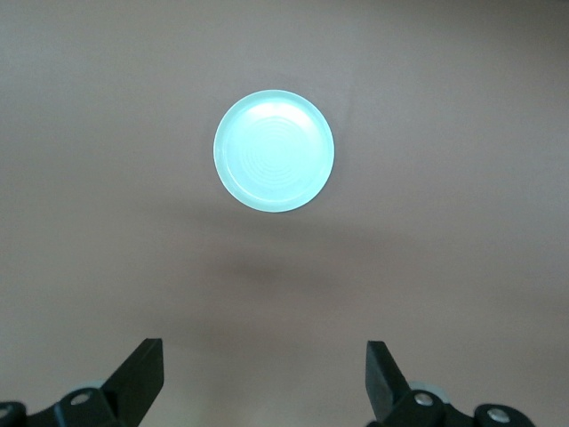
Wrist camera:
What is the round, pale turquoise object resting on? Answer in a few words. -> a plain grey-brown surface
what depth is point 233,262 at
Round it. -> 0.58 m
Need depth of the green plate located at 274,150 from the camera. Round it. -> 0.54 m
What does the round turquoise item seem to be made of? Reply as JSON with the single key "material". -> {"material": "plastic"}
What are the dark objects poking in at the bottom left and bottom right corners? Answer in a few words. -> the gripper's fingers
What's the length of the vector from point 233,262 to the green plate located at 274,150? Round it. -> 0.20 m
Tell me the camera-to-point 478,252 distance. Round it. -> 0.56 m
